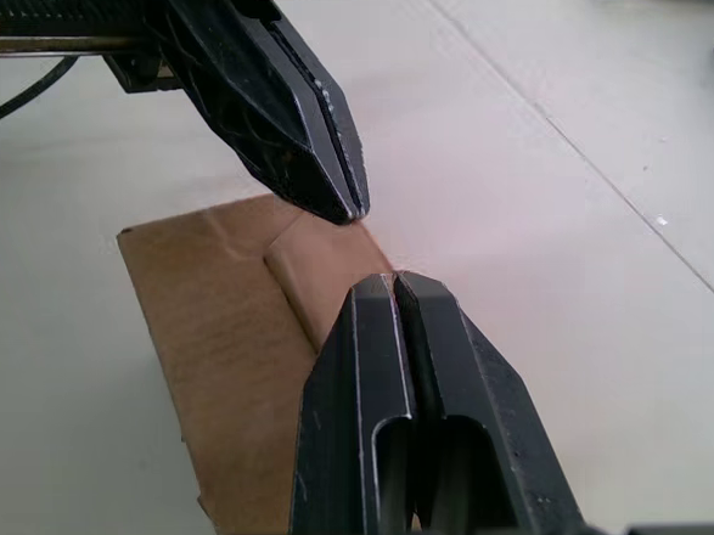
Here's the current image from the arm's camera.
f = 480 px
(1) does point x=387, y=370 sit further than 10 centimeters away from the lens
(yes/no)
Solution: no
